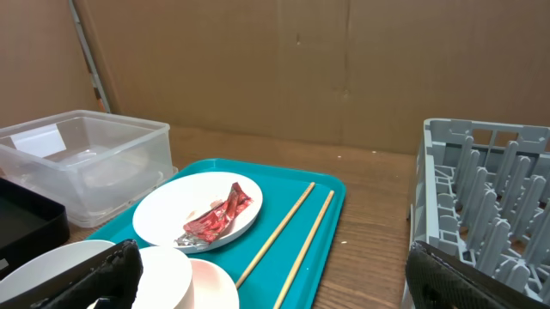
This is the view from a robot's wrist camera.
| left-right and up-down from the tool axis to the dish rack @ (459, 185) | right 27 centimeters, down 14 centimeters |
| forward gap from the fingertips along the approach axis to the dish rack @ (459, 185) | 28 centimeters |
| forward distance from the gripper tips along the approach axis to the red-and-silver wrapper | 21 centimeters |
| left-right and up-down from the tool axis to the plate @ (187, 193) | left 14 centimeters, down 18 centimeters |
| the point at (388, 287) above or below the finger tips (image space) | below |
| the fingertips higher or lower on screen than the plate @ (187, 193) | lower |
